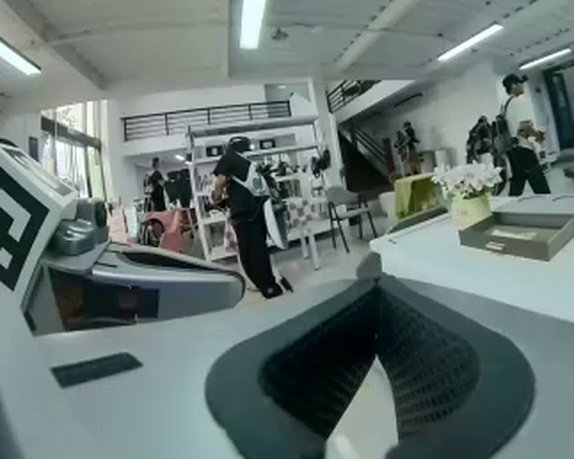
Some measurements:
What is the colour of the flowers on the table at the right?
The flowers are white.
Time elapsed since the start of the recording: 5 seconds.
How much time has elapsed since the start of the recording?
The elapsed time is 5 seconds.
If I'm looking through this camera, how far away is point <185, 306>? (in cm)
Approximately 19 cm
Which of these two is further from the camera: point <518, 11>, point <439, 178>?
Point <518, 11>
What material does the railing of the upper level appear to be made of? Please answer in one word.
Metal
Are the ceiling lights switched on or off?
The ceiling lights are switched on.
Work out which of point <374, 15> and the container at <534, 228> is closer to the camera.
The container at <534, 228>
